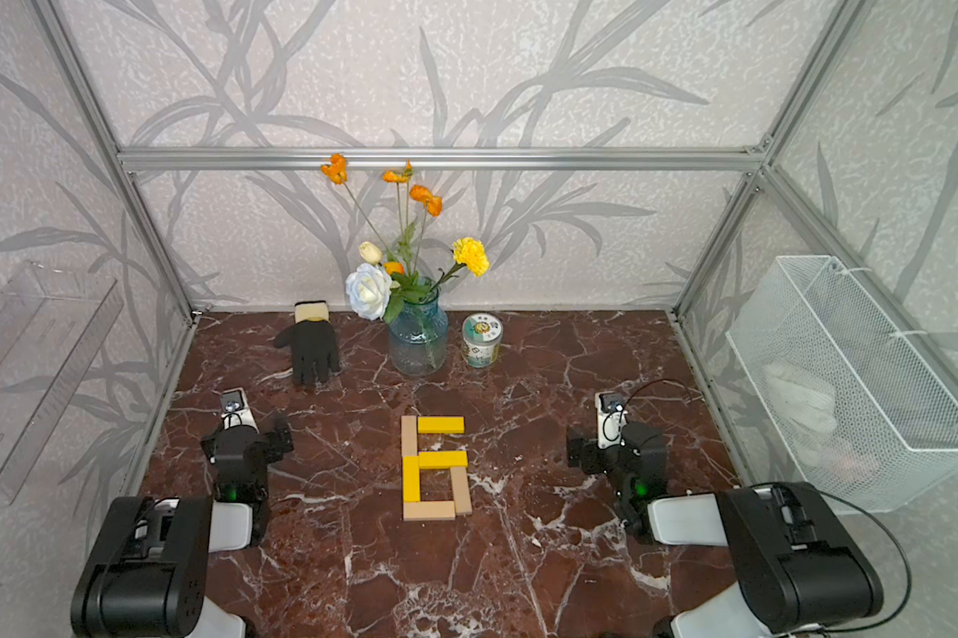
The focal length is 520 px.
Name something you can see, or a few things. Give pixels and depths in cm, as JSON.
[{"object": "yellow block near vase", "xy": [424, 425], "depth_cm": 103.1}, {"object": "natural wooden block", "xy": [443, 511], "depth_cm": 91.2}, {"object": "short natural wooden block", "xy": [408, 423], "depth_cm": 102.5}, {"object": "yellow block", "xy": [429, 459], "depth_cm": 97.8}, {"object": "yellow block", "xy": [412, 466], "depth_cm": 96.8}, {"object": "natural wooden block", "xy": [460, 496], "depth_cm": 92.8}]
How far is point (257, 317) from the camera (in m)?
1.245
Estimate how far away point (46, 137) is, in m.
0.811
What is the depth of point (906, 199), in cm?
71.8
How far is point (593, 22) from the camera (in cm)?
81.3
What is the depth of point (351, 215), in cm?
107.8
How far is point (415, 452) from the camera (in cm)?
98.1
